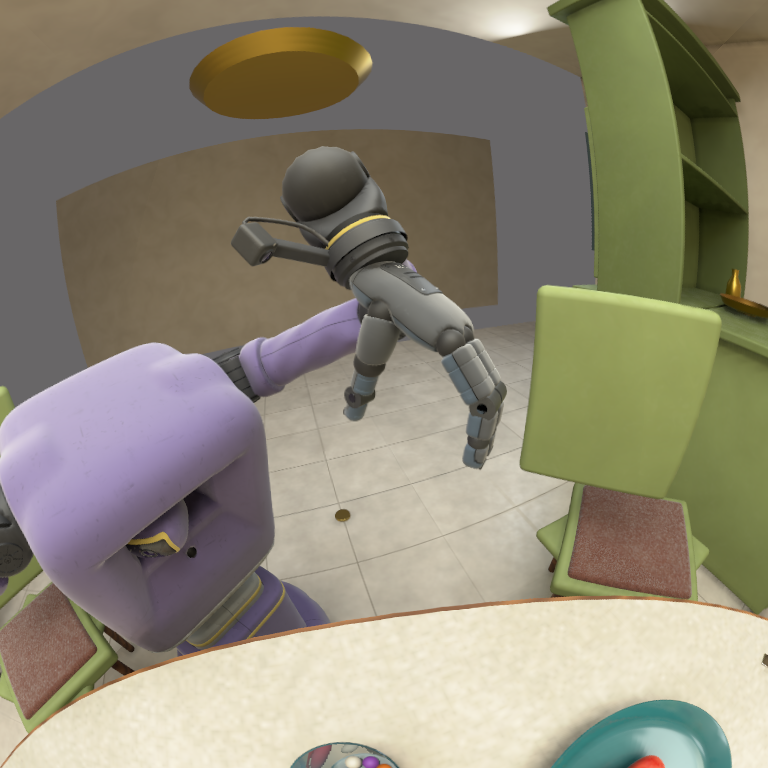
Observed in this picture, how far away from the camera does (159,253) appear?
12.199 feet

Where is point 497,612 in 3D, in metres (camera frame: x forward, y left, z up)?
(0.377, -0.162, -0.327)

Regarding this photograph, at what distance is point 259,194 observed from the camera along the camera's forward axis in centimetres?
388.8

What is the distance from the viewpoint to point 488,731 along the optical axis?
218mm

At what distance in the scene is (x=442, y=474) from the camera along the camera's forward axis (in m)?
1.770

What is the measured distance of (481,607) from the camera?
390 mm

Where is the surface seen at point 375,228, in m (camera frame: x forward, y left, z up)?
(0.205, 0.006, 0.104)

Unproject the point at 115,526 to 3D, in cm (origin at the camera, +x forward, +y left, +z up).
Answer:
(25.9, 29.8, -15.8)

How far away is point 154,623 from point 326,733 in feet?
1.029

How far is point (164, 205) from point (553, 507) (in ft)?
17.791

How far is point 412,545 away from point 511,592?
1.584ft

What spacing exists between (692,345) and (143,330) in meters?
5.562

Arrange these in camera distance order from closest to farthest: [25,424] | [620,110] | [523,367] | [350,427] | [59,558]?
[59,558]
[25,424]
[620,110]
[350,427]
[523,367]

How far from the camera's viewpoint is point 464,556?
1.253 m

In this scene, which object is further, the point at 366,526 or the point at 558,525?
the point at 366,526

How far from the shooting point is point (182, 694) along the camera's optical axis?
0.815 ft

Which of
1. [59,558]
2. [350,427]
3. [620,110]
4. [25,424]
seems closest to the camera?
[59,558]

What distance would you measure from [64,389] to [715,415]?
6.120 feet

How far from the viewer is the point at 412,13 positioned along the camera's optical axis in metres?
1.277

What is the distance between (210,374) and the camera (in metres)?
0.470

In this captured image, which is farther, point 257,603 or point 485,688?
point 257,603

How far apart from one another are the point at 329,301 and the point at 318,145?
7.844ft
